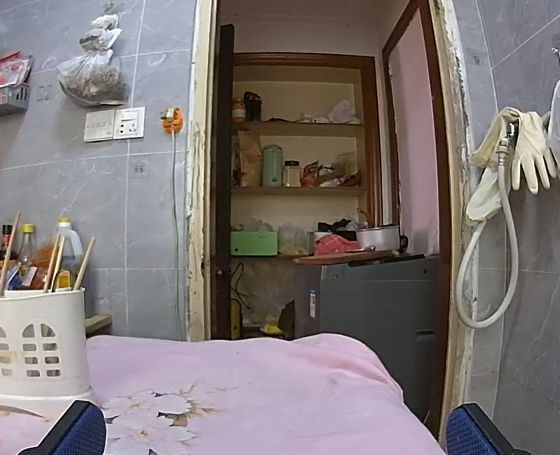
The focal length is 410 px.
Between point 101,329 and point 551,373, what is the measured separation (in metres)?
1.09

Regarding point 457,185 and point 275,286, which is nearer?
point 457,185

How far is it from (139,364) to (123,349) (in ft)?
0.28

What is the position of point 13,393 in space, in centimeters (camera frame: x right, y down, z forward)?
(-26.9, 15.7, 32.3)

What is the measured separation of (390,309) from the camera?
135.8 cm

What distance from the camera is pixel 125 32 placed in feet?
3.33

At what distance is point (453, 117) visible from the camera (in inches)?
41.68

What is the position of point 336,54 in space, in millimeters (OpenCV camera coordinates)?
(331, -1032, 2266)

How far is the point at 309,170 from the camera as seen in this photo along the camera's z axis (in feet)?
7.60

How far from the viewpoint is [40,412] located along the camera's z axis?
0.33m

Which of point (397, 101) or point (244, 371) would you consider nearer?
point (244, 371)

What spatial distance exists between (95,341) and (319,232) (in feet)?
5.40

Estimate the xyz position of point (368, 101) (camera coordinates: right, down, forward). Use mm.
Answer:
(505, -734, 2258)

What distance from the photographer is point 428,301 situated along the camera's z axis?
4.513 feet

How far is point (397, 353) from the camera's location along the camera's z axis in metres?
1.35

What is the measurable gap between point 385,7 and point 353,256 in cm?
154.2

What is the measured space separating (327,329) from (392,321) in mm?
233

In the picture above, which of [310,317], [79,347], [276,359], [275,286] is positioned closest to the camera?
[79,347]

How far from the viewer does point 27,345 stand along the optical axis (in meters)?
0.33

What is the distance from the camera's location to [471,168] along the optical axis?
40.24 inches

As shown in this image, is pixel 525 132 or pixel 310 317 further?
pixel 310 317

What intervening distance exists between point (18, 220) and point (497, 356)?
136.8 centimetres

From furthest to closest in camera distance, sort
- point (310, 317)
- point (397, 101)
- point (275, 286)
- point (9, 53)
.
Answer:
1. point (275, 286)
2. point (397, 101)
3. point (310, 317)
4. point (9, 53)
